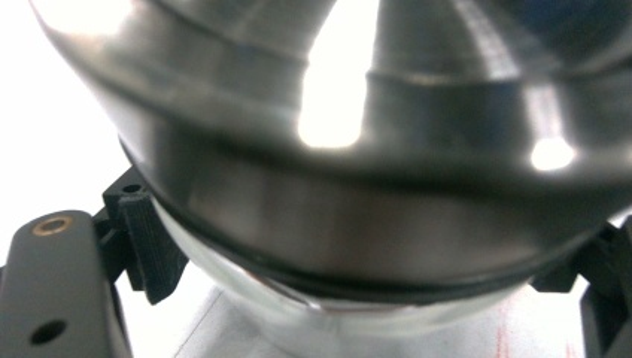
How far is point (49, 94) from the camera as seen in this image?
16.8 centimetres

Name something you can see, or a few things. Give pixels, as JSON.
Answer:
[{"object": "jar", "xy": [358, 149]}]

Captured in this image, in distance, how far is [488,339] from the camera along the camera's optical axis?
111 mm

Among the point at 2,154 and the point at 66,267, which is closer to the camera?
the point at 66,267

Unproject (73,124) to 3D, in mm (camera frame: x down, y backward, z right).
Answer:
(-27, -157, -118)

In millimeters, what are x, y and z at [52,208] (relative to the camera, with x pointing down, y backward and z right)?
(12, -132, -108)

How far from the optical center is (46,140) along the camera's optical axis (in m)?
0.151

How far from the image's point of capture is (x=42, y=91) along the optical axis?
6.63 inches

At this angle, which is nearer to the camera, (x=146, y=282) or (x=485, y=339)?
(x=146, y=282)

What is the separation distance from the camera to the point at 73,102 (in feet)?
0.542

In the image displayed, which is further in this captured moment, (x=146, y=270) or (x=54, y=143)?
(x=54, y=143)

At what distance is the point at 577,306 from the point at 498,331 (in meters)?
0.033

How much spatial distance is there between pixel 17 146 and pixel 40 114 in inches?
0.83

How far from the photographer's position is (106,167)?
144 millimetres

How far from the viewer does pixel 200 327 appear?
11.0 cm

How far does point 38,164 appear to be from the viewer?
0.470ft
